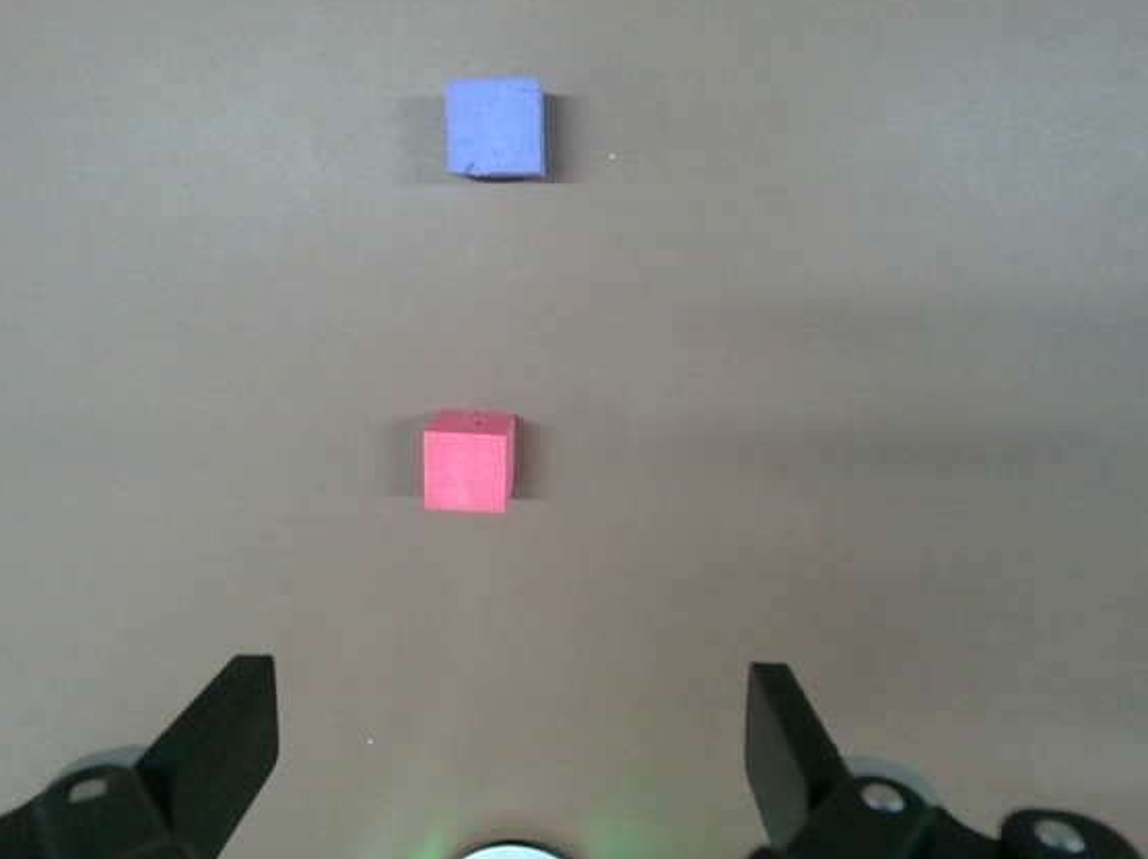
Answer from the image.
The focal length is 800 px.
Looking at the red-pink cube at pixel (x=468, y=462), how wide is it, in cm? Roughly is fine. I'd estimate 7 cm.
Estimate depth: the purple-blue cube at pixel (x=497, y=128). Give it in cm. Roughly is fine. Its depth is about 52 cm.
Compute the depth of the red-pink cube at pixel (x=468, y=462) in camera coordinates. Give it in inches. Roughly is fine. 23 in, roughly.
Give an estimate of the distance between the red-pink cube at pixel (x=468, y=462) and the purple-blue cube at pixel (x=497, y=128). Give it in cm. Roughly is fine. 23 cm or so.
